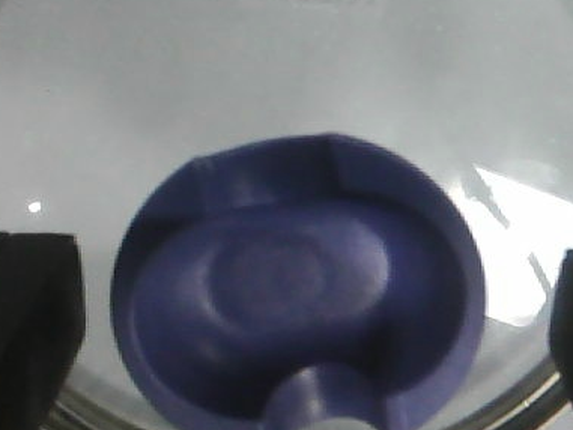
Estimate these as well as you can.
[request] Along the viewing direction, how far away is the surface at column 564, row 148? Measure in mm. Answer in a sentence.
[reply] Relative to the camera, the surface at column 564, row 148 sits at a depth of 179 millimetres.
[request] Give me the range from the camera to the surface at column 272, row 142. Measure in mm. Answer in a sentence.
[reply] Measured from the camera, the surface at column 272, row 142 is 120 millimetres away.
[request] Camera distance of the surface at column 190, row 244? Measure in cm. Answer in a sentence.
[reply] The range from the camera to the surface at column 190, row 244 is 12.6 centimetres.
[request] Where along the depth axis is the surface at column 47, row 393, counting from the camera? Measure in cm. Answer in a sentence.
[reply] The estimated depth of the surface at column 47, row 393 from the camera is 9.6 centimetres.
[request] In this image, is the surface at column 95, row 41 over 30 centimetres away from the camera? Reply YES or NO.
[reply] NO
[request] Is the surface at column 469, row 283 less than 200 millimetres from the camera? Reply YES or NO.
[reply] YES
